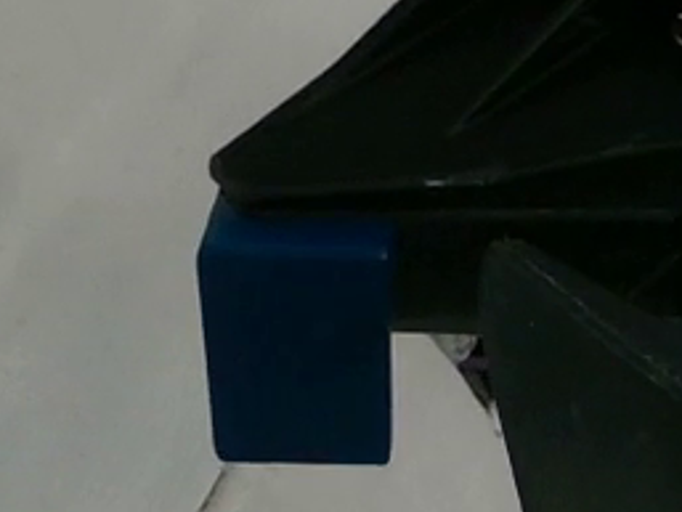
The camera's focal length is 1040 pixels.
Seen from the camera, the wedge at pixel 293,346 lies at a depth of 16cm.
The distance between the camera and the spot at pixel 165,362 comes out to 42cm.
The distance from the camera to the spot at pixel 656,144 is 16cm.
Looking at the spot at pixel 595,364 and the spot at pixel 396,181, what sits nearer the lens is the spot at pixel 595,364.
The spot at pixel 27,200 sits 38cm from the camera.
